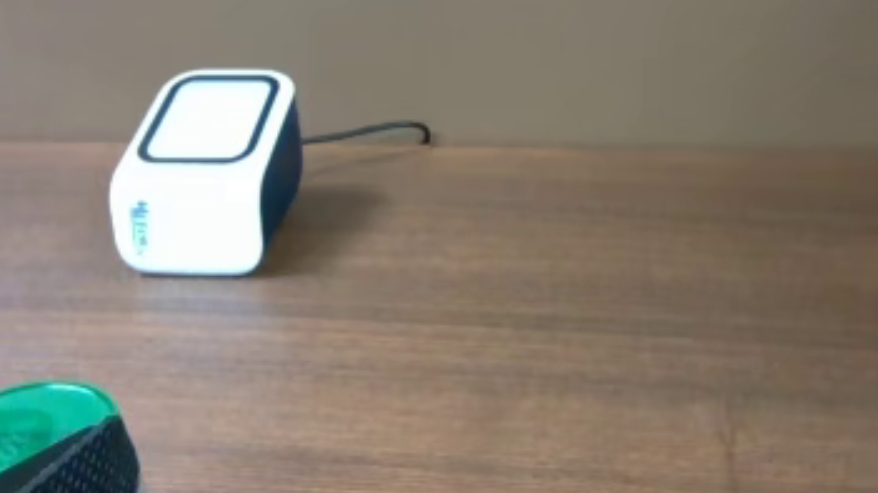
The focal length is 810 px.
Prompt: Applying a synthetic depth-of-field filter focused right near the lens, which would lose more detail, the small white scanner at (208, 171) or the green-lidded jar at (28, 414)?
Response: The small white scanner.

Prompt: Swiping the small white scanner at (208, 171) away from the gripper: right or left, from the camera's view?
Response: Left.

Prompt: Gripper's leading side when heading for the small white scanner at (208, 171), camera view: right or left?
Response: Left.

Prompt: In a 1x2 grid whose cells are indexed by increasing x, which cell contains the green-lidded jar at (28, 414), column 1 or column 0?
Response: Column 0.

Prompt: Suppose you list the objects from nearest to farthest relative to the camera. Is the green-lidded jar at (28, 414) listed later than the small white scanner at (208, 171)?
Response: No.

